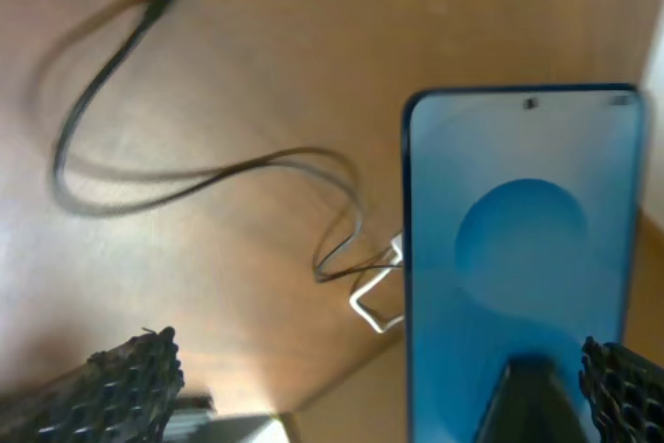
jaw tip to the phone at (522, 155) distance	7.2cm
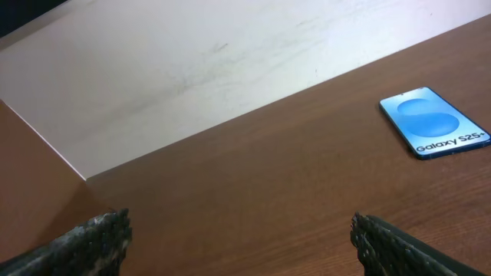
jaw tip to the phone distance	32.9cm
